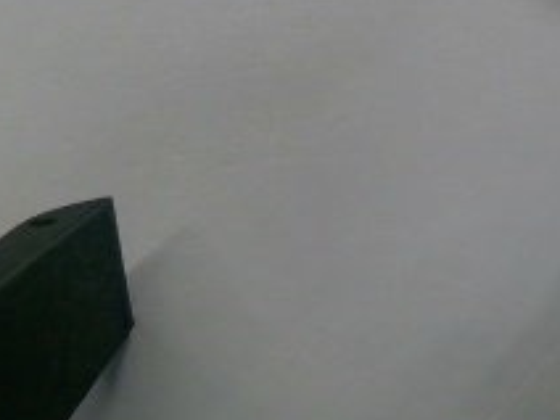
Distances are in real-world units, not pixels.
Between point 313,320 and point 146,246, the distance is 33mm.
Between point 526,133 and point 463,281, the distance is 35mm.
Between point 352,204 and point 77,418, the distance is 58mm.
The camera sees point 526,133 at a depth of 110mm.
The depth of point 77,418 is 96mm.
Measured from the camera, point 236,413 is 93mm away.
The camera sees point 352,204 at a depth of 107mm.
